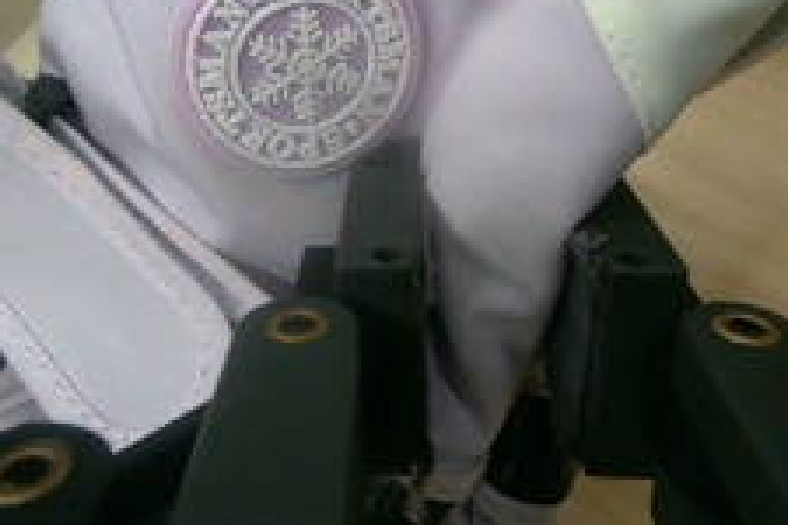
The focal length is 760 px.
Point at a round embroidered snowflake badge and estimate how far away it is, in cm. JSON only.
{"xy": [302, 36], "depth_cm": 8.4}
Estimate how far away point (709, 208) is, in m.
0.252
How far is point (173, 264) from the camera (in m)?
0.088
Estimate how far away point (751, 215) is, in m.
0.246
